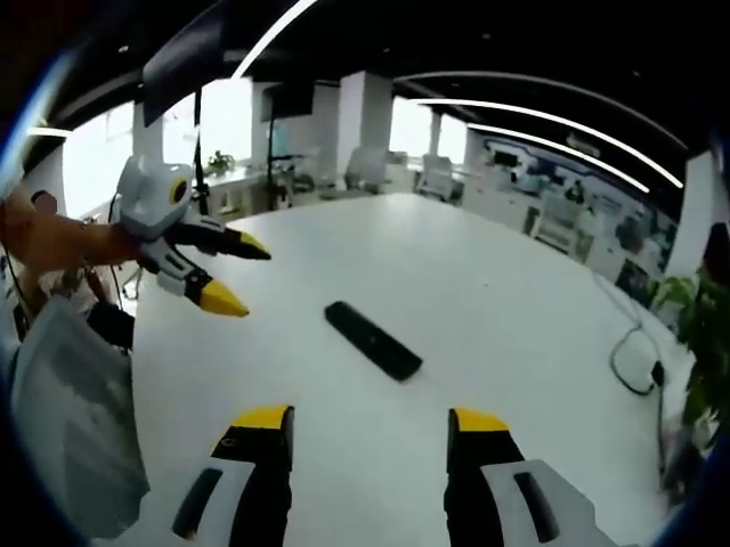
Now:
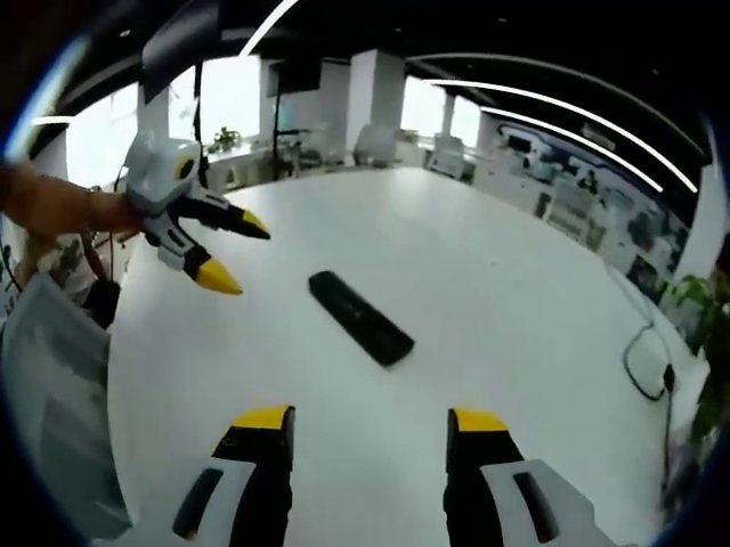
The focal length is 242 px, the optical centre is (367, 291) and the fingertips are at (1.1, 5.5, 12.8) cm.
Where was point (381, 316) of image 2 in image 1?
[391, 339]
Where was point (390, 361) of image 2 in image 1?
[401, 379]
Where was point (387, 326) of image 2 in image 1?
[397, 348]
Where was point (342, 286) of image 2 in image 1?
[355, 314]
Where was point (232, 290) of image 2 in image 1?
[237, 311]
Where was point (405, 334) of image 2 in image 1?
[413, 353]
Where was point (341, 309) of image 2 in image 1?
[357, 335]
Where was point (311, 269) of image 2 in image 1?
[322, 299]
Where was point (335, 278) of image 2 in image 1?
[348, 308]
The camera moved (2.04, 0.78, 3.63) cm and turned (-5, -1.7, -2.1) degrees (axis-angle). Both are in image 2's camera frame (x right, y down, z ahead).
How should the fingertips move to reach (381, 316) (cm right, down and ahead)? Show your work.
Same point in image 1: (391, 339)
Lens distortion: small
Corrected for the turn = (391, 339) rotated by (5, 1.7, 2.1) degrees = (397, 318)
Disparity in x = 397 − 381 = 16 px
Pixels from centre = 397 − 367 = 30 px
Depth = (focal length × move right − pixels from centre × move ahead) / disparity = (242 × 2.04 − 30 × 3.63) / 16 = (493.68 − 108.9) / 16 = 384.78 / 16 = 24.0 cm
Right of the camera = (x − centre x) × depth / focal length = (381 − 367) × 24.0 / 242 = 1.4 cm
Down from the camera = (y − centre y) × depth / focal length = (316 − 291) × 24.0 / 242 = 2.5 cm
From the fingertips = (right, down, depth) − fingertips = (1.4, 2.5, 24.0) − (1.1, 5.5, 12.8) = (0.3, -3.0, 11.2) cm
Would the fingertips close on that exact spot? no
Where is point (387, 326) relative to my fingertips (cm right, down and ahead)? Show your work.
Same point in image 1: (397, 348)
Lens distortion: small
Corrected for the turn = (397, 348) rotated by (5, 1.7, 2.1) degrees = (402, 327)
Disparity in x = 402 − 387 = 15 px
Pixels from centre = 402 − 367 = 35 px
Depth = (focal length × move right − pixels from centre × move ahead) / disparity = (242 × 2.04 − 35 × 3.63) / 15 = (493.68 − 127.05) / 15 = 366.63 / 15 = 24.4 cm
Right of the camera = (x − centre x) × depth / focal length = (387 − 367) × 24.4 / 242 = 2.0 cm
Down from the camera = (y − centre y) × depth / focal length = (326 − 291) × 24.4 / 242 = 3.5 cm
From the fingertips = (right, down, depth) − fingertips = (2.0, 3.5, 24.4) − (1.1, 5.5, 12.8) = (0.9, -2.0, 11.6) cm
Would the fingertips close on that exact spot? no
